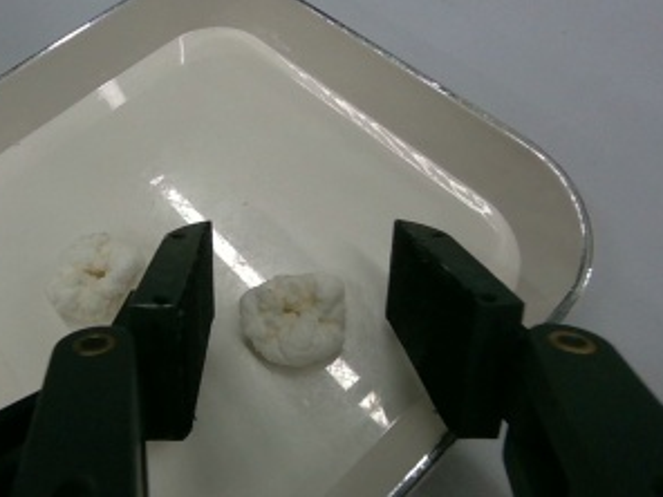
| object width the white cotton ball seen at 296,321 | 2.3 cm |
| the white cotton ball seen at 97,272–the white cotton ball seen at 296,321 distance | 4.9 cm |
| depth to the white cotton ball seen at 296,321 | 10.7 cm |
